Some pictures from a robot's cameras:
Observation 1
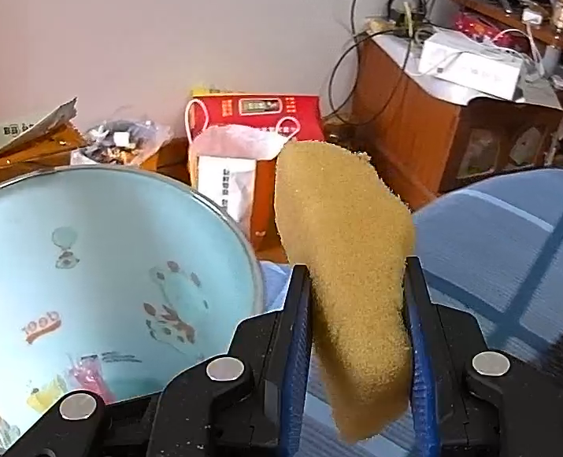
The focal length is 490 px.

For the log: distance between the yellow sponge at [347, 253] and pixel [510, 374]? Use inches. 2.0 in
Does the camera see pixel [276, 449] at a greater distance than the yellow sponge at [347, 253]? no
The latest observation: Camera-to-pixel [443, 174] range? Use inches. 47.9 in
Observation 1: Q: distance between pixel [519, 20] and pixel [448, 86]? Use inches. 15.1 in
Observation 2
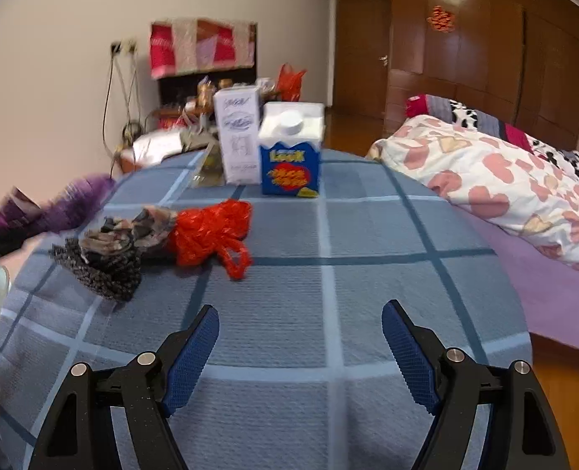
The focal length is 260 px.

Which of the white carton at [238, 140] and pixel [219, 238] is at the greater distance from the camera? the white carton at [238, 140]
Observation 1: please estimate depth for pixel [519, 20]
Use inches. 46.3 in
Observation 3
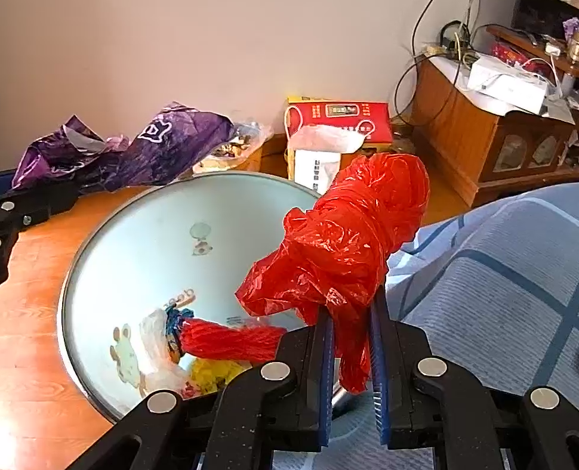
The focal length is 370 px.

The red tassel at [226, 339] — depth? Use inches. 13.3 in
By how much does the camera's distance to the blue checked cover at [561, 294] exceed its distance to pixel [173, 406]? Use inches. 5.2 in
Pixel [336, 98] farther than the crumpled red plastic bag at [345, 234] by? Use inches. 47.9 in
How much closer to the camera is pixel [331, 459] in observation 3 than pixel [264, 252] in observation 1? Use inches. 40.3 in
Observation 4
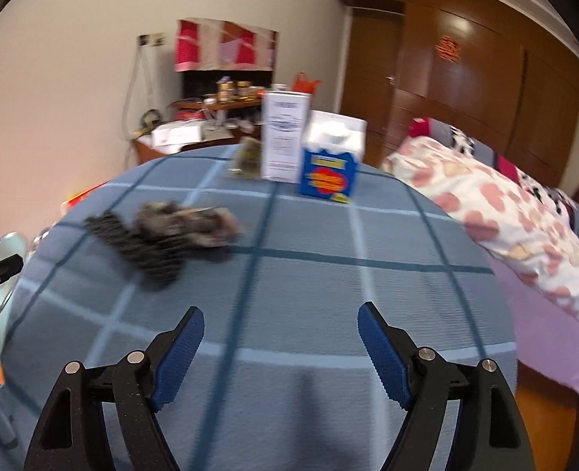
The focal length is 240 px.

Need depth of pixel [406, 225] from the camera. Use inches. 11.5 in
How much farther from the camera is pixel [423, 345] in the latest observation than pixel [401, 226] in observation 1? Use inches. 1.5 in
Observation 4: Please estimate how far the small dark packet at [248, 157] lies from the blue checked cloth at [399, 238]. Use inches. 10.3 in
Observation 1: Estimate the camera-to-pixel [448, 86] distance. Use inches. 42.4 in
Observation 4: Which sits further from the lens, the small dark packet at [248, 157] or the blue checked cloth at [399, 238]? the small dark packet
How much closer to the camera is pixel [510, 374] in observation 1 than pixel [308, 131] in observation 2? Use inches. 8.1 in
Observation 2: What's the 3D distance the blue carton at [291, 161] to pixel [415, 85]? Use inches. 123.7 in
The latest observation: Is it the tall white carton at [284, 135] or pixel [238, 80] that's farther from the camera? pixel [238, 80]
